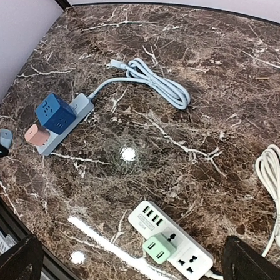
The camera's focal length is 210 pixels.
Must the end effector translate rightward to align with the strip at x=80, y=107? No
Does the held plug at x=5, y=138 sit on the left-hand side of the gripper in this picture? Yes
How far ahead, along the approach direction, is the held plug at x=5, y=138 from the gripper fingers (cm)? Still 30.1 centimetres.
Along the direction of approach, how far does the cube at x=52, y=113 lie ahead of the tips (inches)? 13.2 inches along the approach axis.
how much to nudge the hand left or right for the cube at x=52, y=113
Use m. Around 0.163 metres to the left.
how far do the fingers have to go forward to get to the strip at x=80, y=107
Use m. About 0.393 metres along the axis.
